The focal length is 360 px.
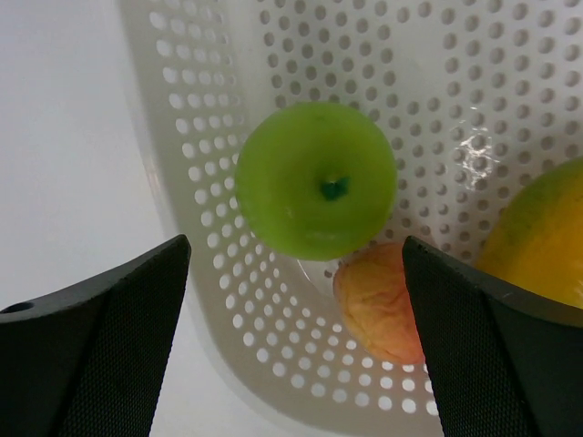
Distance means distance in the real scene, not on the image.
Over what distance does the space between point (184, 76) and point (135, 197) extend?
15.7 cm

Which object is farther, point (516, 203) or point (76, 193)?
point (76, 193)

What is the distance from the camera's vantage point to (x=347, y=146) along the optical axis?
146 millimetres

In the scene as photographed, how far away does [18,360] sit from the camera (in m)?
0.056

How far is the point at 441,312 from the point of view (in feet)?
0.356

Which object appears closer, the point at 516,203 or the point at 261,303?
the point at 516,203

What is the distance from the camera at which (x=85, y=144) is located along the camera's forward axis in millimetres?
302

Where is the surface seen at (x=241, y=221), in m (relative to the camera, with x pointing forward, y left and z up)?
(0.204, 0.029, -0.007)

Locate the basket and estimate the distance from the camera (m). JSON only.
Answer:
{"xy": [437, 82], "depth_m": 0.190}

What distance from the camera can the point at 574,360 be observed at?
0.059 metres

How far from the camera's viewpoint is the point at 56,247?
1.095ft

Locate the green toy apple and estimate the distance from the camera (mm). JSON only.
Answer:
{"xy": [314, 180], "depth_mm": 147}

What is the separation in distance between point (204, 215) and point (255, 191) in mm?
37

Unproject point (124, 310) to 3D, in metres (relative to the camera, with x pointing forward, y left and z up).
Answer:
(0.088, 0.042, -0.026)

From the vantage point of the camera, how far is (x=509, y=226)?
6.40 inches

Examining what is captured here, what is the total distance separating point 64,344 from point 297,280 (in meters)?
0.180

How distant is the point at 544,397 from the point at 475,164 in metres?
0.152

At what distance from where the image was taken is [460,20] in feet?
0.589

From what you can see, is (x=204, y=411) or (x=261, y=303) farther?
(x=204, y=411)
